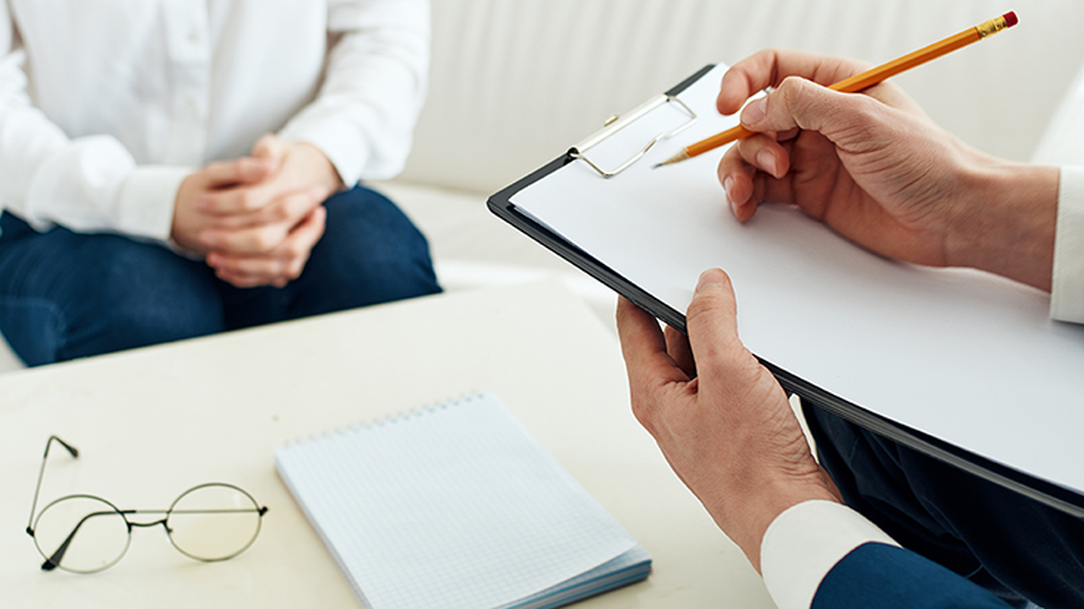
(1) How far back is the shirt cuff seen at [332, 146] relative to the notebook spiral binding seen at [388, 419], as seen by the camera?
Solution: Just about 8.4 in.
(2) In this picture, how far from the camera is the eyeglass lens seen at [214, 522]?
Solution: Estimated at 23.9 in.
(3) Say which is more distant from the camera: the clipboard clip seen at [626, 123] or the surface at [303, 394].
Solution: The surface at [303, 394] is the more distant one.
